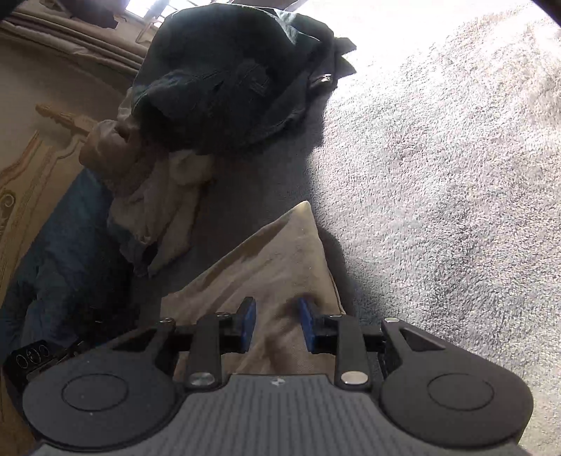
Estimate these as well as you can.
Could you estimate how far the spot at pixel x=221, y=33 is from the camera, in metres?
0.346
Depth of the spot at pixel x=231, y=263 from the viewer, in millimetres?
214
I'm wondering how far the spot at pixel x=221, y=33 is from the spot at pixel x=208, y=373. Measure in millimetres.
500
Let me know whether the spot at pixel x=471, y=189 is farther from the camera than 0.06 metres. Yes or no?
Yes.
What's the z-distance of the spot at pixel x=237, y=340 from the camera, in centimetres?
8.5
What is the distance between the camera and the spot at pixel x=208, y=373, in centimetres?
5.8
